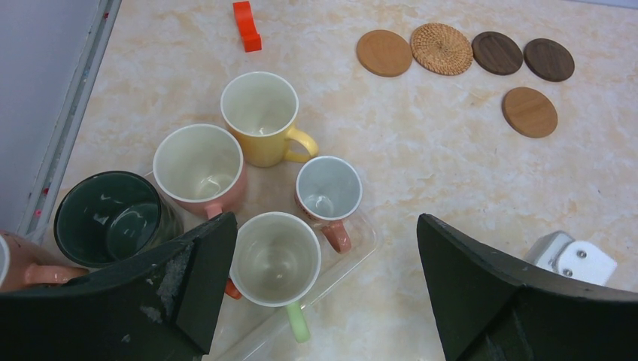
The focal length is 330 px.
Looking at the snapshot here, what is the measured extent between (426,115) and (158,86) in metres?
0.386

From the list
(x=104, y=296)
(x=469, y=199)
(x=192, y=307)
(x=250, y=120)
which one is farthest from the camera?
(x=469, y=199)

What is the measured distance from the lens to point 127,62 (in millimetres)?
455

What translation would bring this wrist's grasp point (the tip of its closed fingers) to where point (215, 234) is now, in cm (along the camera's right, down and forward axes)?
(-4.1, 0.1, -2.8)

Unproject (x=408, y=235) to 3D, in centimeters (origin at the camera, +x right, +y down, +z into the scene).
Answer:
(10.8, 7.0, 41.3)

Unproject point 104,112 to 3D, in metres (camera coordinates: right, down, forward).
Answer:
(-0.289, -0.090, 0.423)

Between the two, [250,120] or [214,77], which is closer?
[250,120]

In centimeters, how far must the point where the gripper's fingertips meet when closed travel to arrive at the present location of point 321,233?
25.5

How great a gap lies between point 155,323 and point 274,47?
0.481 meters

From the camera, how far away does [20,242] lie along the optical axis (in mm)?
283

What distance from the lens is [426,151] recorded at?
18.18 inches

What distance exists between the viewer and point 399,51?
0.518 metres

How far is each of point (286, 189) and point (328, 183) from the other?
0.066 meters

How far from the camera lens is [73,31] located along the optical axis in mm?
484

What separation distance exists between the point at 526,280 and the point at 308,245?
24.6cm

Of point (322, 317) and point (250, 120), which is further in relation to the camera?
point (250, 120)

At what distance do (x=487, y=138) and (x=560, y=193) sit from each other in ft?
0.420

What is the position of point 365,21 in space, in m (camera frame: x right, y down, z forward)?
(0.068, -0.266, 0.539)

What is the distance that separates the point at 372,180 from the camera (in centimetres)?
43.5

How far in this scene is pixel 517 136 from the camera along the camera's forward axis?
0.492 m

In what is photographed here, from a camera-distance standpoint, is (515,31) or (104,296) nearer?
(104,296)

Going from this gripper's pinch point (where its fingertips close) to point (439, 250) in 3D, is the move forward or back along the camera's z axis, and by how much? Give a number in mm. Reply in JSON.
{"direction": "back", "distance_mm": 30}

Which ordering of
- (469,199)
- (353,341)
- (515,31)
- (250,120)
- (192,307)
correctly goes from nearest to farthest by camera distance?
(192,307), (353,341), (250,120), (469,199), (515,31)

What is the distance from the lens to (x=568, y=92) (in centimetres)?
53.8

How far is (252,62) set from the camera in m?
0.481

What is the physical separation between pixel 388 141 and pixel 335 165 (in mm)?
145

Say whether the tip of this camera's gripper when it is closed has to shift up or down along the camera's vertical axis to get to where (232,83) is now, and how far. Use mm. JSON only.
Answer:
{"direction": "up", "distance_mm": 122}
